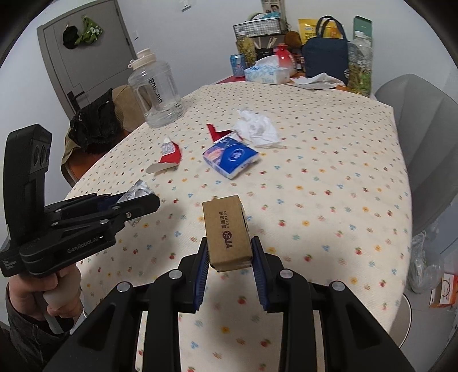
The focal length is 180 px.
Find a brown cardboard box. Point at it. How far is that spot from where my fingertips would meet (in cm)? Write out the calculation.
Where the fingertips would meet: at (230, 244), depth ≈ 12.9 cm
Brown cardboard box: at (228, 235), depth ≈ 10.7 cm
Forward = object depth - fingertip depth = 10.7 - 12.9 = -2.2 cm
Right of the fingertips ≈ -0.2 cm
Down from the fingertips ≈ -1.2 cm
Distance = √(forward² + right² + down²) = √((-2.2)² + (-0.2)² + (-1.2)²) = 2.5 cm
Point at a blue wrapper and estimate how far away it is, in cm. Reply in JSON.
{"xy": [228, 156], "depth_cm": 24.0}
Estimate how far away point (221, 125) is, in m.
0.346
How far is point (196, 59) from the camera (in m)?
0.999
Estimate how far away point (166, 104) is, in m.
0.400
